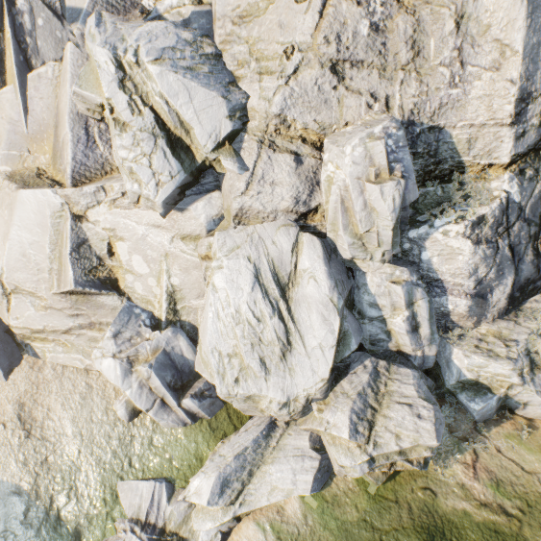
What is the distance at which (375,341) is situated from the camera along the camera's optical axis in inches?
419

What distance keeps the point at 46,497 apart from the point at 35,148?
1289 cm

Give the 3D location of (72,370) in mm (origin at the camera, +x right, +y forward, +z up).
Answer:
(-8332, 12677, -4169)

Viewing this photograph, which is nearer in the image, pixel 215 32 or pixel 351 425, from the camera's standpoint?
pixel 351 425

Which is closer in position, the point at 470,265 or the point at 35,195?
the point at 470,265

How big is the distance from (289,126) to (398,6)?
14.2 ft

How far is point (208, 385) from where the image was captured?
11555 millimetres

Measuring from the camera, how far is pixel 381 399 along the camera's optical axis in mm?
9469

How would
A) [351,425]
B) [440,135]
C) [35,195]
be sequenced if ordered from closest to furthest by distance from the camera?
[351,425], [440,135], [35,195]

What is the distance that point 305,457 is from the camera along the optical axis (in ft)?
34.0

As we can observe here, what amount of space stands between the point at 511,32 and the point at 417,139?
3.18m

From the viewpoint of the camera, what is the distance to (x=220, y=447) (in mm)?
11143

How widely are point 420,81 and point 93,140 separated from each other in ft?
36.4

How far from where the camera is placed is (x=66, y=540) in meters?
10.4

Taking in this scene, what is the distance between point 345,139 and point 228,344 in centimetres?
729

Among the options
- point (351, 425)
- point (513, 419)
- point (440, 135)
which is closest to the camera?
point (351, 425)

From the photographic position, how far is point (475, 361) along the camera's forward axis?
10048mm

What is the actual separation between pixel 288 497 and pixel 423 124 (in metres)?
12.3

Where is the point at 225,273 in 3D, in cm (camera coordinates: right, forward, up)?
(-154, 1024, -8)

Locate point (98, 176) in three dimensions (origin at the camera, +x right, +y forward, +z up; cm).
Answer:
(-642, 1105, 352)

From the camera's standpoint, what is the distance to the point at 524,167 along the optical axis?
377 inches

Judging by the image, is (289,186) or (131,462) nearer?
(289,186)

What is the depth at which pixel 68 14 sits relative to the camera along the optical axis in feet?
33.7
